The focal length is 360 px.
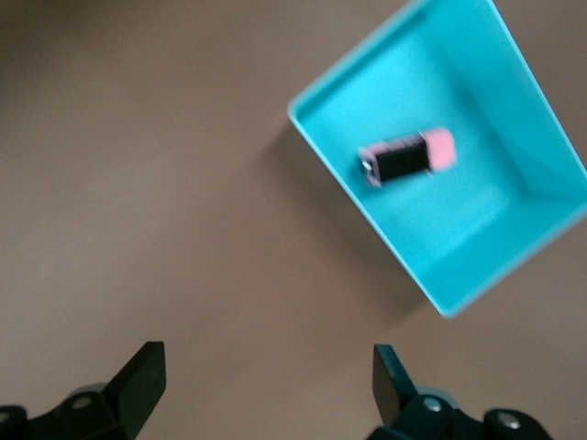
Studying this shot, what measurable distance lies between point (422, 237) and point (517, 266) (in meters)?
0.17

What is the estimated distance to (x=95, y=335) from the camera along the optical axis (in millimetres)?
503

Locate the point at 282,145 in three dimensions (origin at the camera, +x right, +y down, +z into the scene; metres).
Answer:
(-0.018, -0.102, 0.474)

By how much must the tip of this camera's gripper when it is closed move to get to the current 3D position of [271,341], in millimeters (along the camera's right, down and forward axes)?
(-25, 122, 372)

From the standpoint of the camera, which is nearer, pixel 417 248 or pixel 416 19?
pixel 416 19

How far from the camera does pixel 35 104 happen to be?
1.413 feet

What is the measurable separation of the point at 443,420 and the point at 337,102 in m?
0.43

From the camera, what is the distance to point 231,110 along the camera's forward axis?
1.501 feet

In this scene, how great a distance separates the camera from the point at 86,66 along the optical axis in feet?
1.40

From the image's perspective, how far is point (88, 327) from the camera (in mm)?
500

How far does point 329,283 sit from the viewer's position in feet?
1.72

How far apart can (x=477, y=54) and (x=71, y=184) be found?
0.54 meters

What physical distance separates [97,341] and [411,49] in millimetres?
593

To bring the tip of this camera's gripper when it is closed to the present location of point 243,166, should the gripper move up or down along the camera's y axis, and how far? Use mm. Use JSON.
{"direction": "up", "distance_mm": 133}

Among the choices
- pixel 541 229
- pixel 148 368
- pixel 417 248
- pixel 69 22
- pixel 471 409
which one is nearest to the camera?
pixel 148 368

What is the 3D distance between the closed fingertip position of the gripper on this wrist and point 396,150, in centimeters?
34.7

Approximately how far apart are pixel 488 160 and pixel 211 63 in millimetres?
407

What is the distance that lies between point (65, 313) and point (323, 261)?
369mm

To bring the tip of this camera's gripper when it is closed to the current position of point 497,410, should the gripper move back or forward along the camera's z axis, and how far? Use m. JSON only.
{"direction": "back", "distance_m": 0.065}

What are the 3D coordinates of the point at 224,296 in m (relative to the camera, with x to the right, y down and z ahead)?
(-0.103, 0.108, 0.512)

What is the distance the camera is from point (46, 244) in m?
0.47

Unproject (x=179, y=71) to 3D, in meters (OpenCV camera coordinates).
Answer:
(-0.145, -0.188, 0.440)

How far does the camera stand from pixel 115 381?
0.382 ft

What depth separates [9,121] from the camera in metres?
0.43

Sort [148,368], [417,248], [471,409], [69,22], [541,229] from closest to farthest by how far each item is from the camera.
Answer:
[148,368], [69,22], [541,229], [417,248], [471,409]

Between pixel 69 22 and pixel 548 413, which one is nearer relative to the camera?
pixel 69 22
